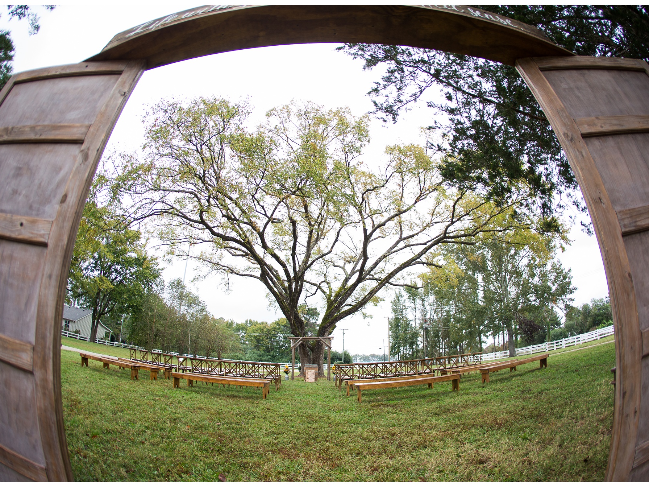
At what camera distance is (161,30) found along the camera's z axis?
2276 millimetres

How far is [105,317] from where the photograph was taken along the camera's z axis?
12356 millimetres

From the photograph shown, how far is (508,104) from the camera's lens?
5.64 metres

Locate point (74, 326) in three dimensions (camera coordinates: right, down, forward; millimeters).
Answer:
(-10980, 3623, 13768)

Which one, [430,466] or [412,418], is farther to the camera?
[412,418]

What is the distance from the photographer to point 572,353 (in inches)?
387

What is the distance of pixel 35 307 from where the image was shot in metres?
1.91

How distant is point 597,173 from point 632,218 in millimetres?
366

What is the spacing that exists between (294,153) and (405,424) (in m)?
9.02

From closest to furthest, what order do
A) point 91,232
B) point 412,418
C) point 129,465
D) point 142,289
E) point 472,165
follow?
point 129,465
point 412,418
point 472,165
point 91,232
point 142,289

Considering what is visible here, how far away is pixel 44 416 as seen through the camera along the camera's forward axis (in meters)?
1.86

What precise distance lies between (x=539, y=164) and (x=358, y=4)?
569cm

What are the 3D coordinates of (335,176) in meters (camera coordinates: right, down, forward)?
(0.40, -2.37, 10.99)

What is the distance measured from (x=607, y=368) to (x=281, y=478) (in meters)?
7.18

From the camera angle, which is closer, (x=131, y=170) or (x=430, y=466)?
(x=430, y=466)

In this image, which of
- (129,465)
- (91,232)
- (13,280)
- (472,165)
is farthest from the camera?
(91,232)

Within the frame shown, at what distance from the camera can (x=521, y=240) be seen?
1233cm

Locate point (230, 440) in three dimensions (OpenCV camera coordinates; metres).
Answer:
(-1.36, 2.86, 4.55)

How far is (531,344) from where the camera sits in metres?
13.3

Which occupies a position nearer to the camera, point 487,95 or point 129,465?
point 129,465

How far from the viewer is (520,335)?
1336 centimetres

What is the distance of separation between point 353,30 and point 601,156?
2038 mm

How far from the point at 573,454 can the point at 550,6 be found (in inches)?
236
